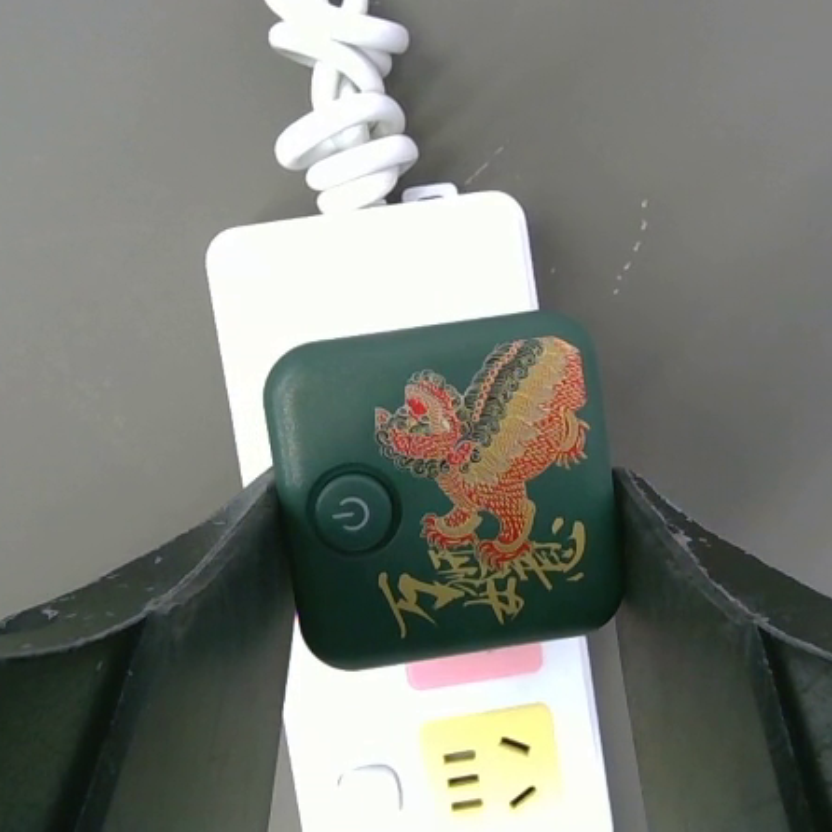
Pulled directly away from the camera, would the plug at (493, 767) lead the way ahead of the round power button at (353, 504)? yes
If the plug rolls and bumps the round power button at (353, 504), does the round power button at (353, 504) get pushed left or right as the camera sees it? left
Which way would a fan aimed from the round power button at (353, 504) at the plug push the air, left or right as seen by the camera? right
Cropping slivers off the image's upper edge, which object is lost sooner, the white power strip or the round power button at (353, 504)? the white power strip
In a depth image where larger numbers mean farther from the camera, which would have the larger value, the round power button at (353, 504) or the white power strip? the white power strip
